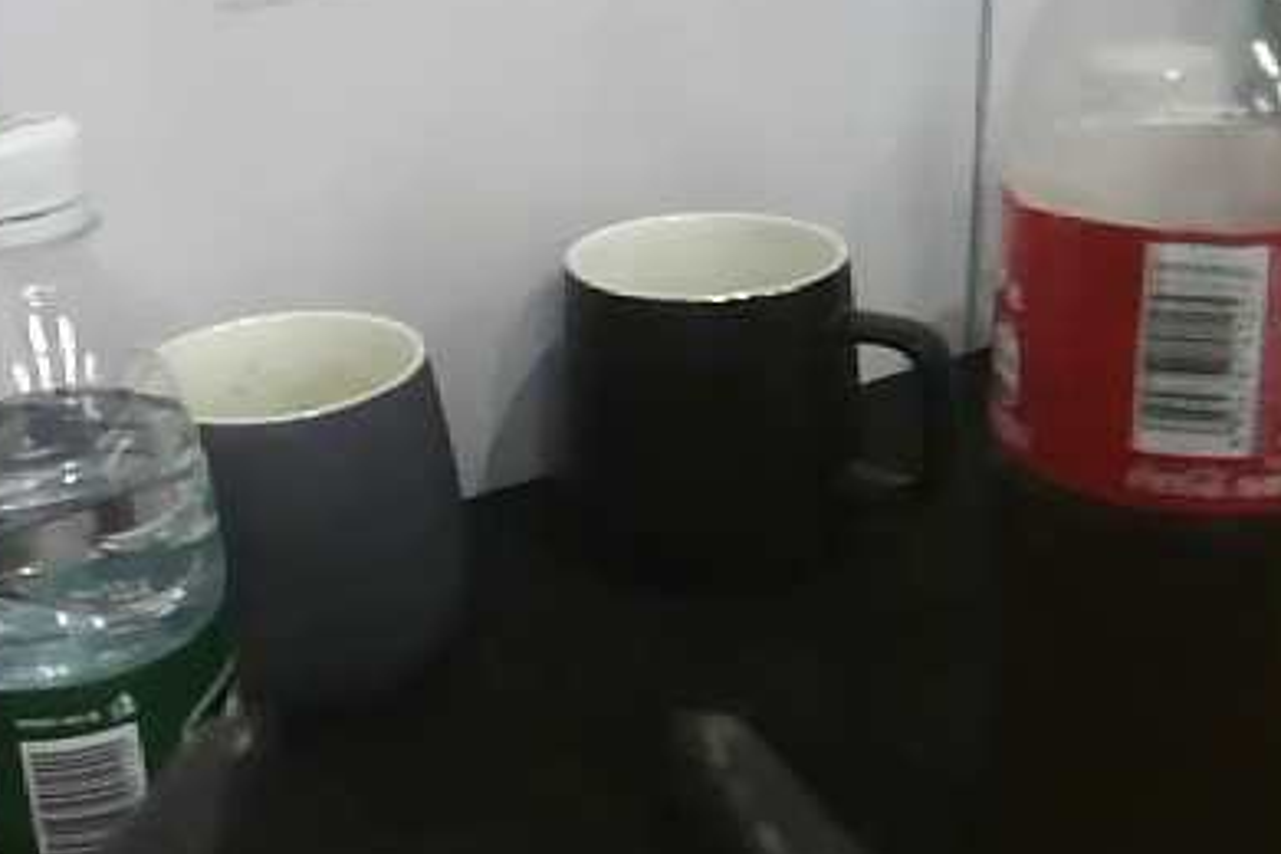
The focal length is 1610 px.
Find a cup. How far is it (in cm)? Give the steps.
Pixel: (711, 323)
Endpoints: (566, 399), (954, 399)
Apparent span = 954 - 566 = 388 px
Actual span ≈ 10.6 cm
Depth = focal length × actual span / apparent span = 1610 × 10.6 / 388 = 44.0 cm
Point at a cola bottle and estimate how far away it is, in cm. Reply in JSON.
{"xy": [1223, 142], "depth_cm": 22.0}
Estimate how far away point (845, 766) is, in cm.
35.4
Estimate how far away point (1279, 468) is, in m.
0.227
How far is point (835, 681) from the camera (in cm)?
38.5
